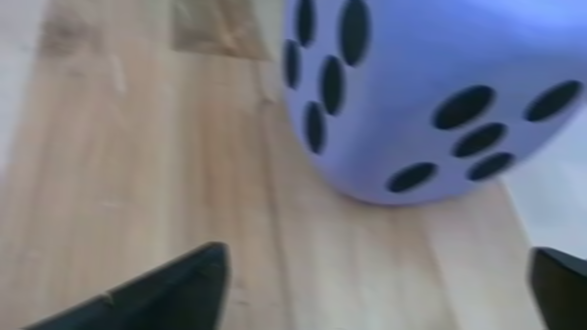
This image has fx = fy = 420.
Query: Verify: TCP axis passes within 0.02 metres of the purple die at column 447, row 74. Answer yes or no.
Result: no
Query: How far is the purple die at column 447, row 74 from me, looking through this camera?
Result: approx. 0.096 metres
